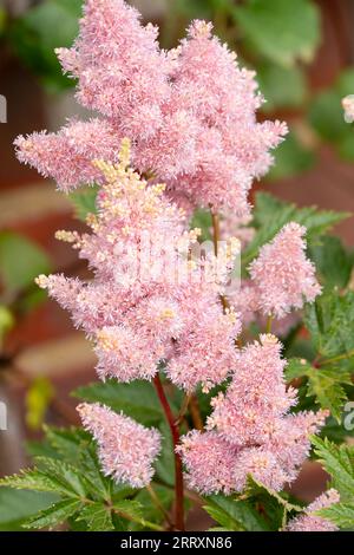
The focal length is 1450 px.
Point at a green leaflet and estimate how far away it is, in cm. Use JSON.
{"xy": [283, 215], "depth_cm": 76.3}
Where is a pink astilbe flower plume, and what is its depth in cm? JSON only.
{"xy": [148, 287], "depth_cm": 61.4}
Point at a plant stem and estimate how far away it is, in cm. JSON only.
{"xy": [176, 455], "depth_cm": 66.3}
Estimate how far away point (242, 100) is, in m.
0.664
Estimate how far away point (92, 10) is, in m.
0.612
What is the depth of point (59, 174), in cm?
63.9
